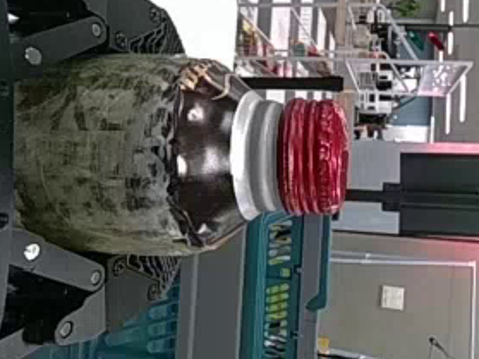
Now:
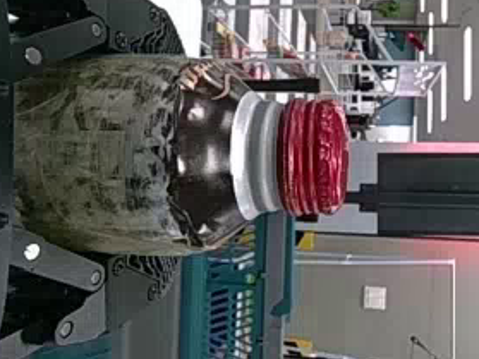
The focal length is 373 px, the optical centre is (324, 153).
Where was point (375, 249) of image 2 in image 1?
[394, 249]
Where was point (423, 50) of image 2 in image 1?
[442, 50]
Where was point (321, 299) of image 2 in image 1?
[339, 297]
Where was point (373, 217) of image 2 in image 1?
[395, 216]
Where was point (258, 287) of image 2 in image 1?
[293, 281]
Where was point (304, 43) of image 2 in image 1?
[324, 42]
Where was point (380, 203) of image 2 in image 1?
[402, 203]
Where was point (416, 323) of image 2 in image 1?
[434, 324]
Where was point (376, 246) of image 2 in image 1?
[396, 246]
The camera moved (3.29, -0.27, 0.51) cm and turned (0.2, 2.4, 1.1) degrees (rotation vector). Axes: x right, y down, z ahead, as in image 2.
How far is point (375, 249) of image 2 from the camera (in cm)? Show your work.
In image 1: (394, 249)
Lens distortion: small
Without the rotation = (394, 249) rotated by (-0.2, -2.4, -1.1) degrees = (380, 249)
Parallax in x = 380 − 375 = 5 px, too small to triangulate
Estimated depth ≈ 221.5 cm
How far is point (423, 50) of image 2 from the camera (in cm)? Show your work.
In image 1: (442, 50)
Lens distortion: small
Without the rotation = (442, 50) rotated by (-0.2, -2.4, -1.1) degrees = (423, 51)
Parallax in y = 51 − 50 = 1 px, too small to triangulate
Estimated depth ≈ 727.8 cm
